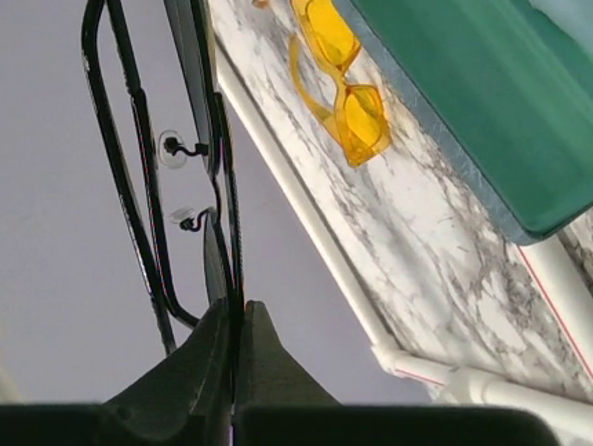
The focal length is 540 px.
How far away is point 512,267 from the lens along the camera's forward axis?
41.2 cm

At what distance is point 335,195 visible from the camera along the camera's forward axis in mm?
634

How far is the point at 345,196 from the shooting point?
24.11 inches

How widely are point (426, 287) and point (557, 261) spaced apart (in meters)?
0.225

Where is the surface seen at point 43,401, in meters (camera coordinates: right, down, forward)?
(-0.298, 0.210, 0.610)

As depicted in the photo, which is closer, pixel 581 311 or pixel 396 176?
pixel 581 311

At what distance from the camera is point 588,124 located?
0.871ft

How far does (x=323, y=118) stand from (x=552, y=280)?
23.7 cm

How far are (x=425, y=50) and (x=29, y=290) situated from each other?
548 mm

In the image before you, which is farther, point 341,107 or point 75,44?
point 75,44

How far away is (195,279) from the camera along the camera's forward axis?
68.8 cm

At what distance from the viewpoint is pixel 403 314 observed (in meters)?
0.649

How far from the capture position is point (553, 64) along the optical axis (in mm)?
267

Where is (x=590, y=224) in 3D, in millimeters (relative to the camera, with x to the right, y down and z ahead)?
(172, 1, 325)

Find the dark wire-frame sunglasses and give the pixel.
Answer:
(203, 113)

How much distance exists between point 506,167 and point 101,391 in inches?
21.68

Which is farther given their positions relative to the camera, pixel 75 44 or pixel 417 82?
pixel 75 44

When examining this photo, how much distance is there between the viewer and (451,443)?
0.105 feet
